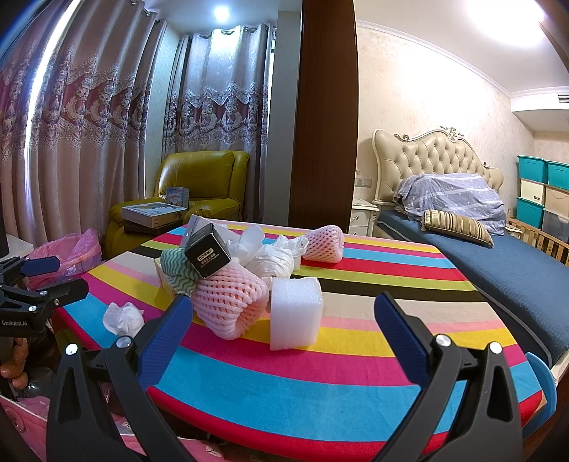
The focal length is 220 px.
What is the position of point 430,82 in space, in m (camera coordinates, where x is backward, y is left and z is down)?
(-1.560, -1.601, -1.668)

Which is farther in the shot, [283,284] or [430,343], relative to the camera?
[283,284]

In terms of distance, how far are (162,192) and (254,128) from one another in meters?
0.982

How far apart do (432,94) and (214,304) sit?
2696 mm

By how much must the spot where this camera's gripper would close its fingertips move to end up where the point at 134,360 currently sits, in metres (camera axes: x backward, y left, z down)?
(0.072, 0.058, 0.011)

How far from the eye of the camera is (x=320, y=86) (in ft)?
2.480

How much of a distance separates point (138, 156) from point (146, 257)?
153.3 cm

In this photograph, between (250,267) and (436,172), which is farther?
(436,172)

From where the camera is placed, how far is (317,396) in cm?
15.7

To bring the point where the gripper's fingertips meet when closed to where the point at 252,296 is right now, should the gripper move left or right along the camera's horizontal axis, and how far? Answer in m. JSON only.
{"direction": "left", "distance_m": 0.034}

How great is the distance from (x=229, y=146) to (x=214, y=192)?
1.722ft

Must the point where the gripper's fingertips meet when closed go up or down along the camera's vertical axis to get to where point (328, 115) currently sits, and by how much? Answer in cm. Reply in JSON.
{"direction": "up", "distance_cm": 52.3}

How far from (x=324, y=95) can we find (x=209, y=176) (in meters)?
1.146

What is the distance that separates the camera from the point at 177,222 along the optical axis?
1.317 metres

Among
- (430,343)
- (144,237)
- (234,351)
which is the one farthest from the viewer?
(144,237)

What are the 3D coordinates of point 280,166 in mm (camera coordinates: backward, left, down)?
(-1663, 37, -533)

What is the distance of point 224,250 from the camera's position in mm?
238

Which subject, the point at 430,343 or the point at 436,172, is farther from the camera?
the point at 436,172

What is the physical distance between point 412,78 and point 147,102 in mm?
2590

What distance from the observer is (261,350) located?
8.40 inches

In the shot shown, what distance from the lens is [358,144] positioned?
186.3cm

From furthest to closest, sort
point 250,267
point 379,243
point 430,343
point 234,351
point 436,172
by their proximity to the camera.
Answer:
point 436,172
point 379,243
point 250,267
point 234,351
point 430,343

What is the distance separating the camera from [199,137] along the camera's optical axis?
6.094 ft

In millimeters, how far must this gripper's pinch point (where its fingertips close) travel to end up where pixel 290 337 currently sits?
104

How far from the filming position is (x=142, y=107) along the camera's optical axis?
4.218 feet

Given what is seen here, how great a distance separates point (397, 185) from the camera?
6.056 ft

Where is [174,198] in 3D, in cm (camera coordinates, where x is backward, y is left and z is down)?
(-146.1, 81.8, -26.0)
